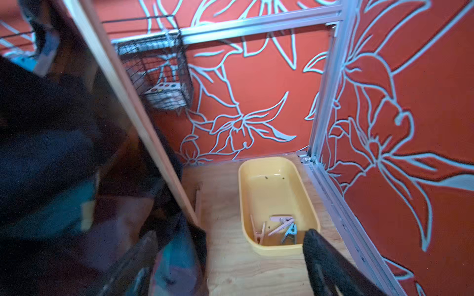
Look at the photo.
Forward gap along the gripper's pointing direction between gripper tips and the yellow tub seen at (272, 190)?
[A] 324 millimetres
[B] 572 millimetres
A

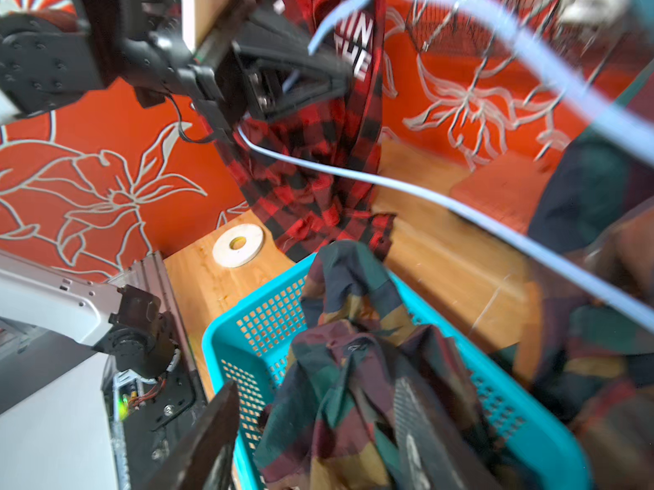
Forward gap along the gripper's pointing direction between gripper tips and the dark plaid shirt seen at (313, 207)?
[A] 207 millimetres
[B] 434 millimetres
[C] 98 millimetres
B

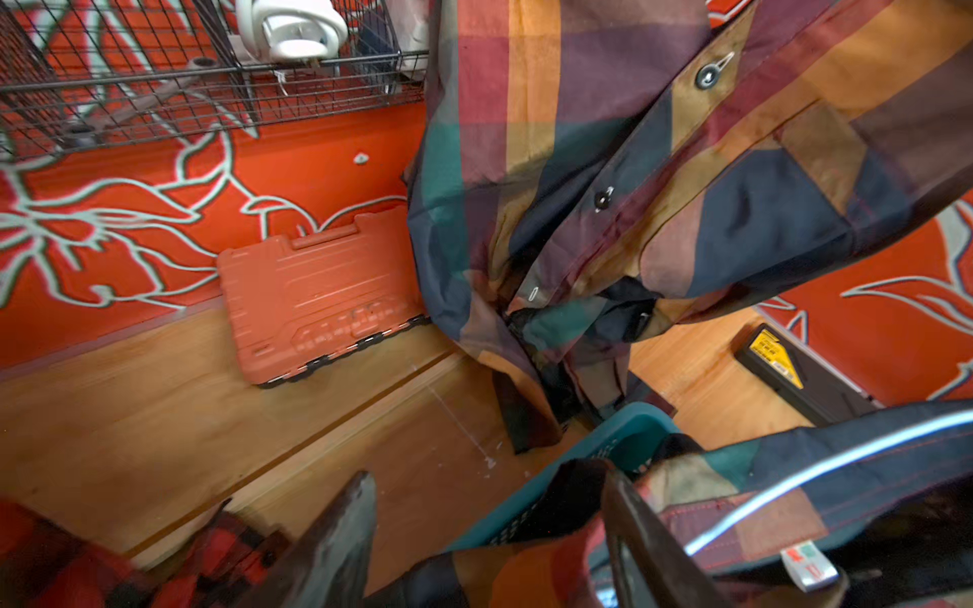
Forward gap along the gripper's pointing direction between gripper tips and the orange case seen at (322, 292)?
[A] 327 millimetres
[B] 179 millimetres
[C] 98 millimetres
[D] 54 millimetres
A

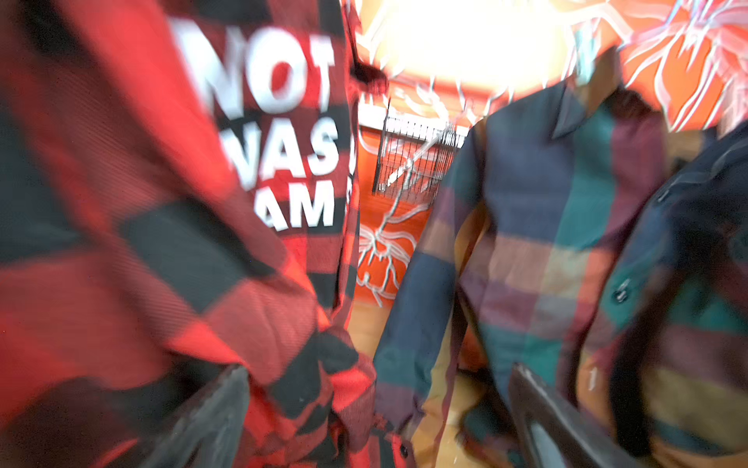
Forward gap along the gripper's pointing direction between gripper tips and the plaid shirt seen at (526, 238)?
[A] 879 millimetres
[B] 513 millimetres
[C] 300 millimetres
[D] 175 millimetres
D

